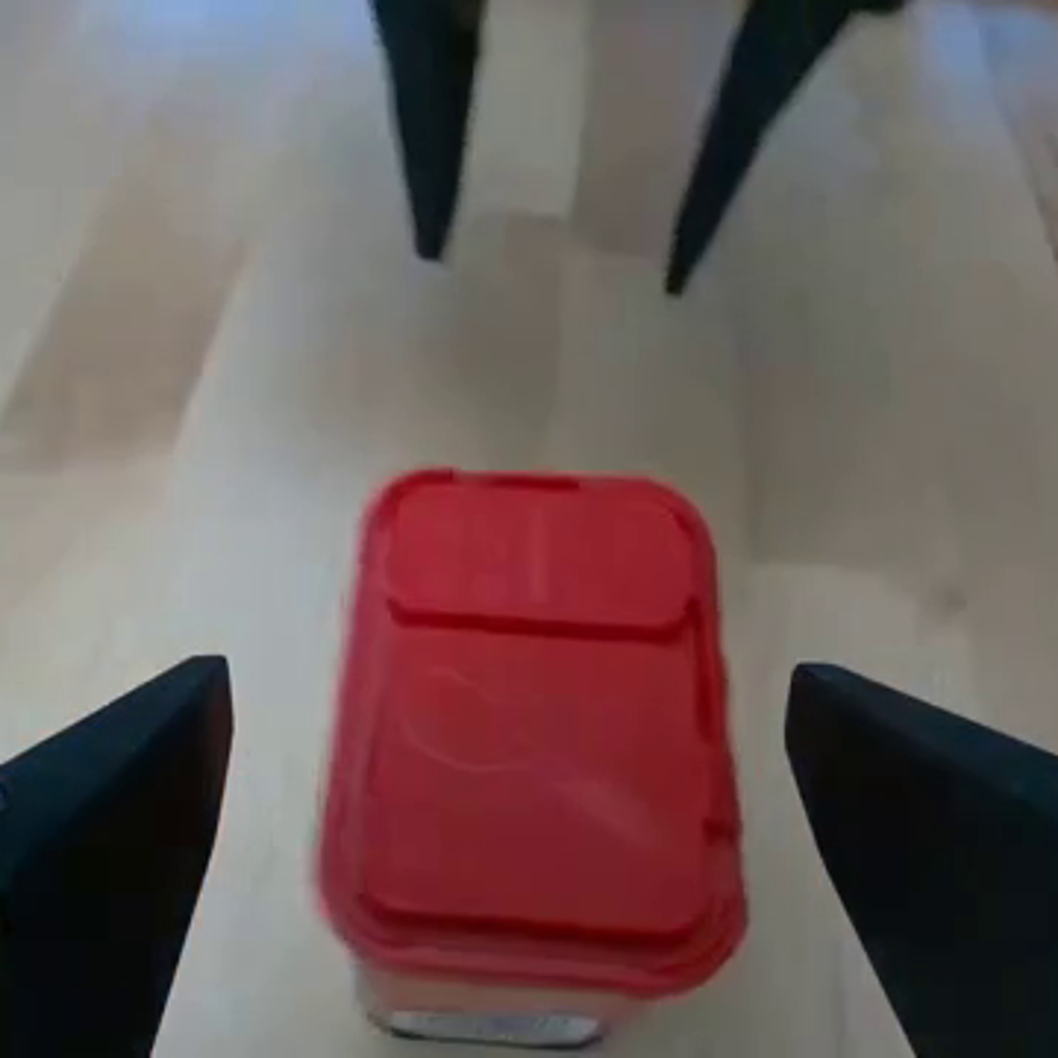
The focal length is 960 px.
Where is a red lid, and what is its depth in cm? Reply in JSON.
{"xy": [530, 783], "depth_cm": 10.7}
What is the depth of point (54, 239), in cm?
28.0
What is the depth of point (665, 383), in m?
0.249
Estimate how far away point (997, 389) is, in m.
0.249
